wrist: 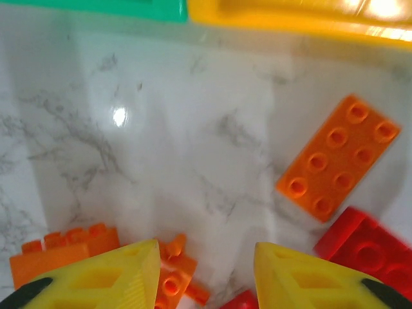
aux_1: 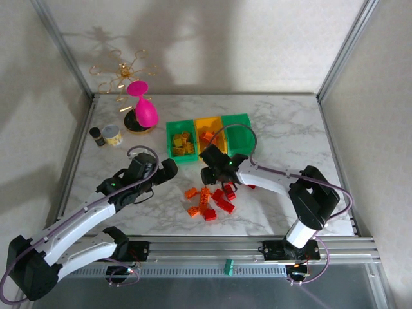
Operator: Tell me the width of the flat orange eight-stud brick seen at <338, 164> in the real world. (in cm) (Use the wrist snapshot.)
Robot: 3.2 cm.
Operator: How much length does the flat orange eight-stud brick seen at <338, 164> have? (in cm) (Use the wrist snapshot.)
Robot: 6.2 cm.
